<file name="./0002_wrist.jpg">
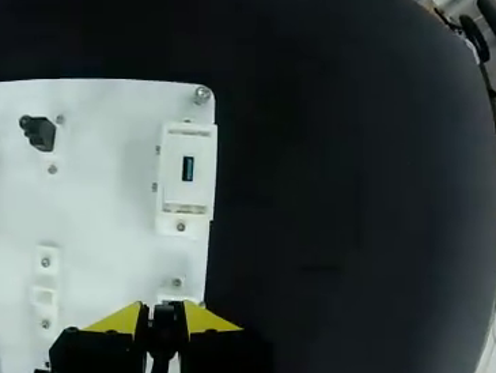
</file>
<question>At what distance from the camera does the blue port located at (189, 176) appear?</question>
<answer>Approx. 139 millimeters.</answer>
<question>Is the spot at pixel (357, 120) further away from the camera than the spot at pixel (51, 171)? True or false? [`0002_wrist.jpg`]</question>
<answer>True.</answer>
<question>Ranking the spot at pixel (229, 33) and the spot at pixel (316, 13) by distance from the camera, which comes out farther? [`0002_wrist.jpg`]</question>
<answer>The spot at pixel (316, 13).</answer>
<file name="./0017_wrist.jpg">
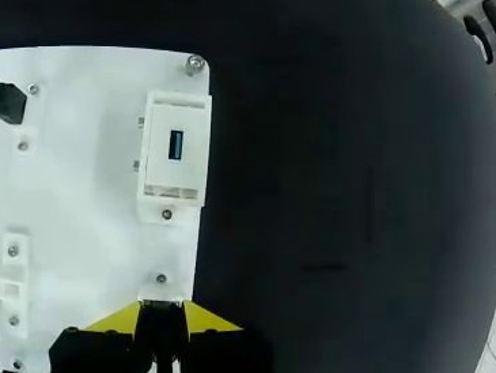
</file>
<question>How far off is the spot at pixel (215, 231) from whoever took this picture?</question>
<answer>Approx. 145 millimeters.</answer>
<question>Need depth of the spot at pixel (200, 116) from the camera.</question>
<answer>Approx. 117 millimeters.</answer>
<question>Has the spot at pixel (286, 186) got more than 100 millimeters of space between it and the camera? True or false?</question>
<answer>True.</answer>
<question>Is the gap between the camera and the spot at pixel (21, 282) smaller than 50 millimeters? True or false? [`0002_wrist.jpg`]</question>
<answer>False.</answer>
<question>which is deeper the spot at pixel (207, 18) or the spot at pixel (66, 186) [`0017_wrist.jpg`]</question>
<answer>The spot at pixel (207, 18).</answer>
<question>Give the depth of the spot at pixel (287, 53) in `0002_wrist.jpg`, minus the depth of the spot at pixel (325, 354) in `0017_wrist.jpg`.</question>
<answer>35 millimeters.</answer>
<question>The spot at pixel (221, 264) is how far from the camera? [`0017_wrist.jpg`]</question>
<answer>Approx. 144 millimeters.</answer>
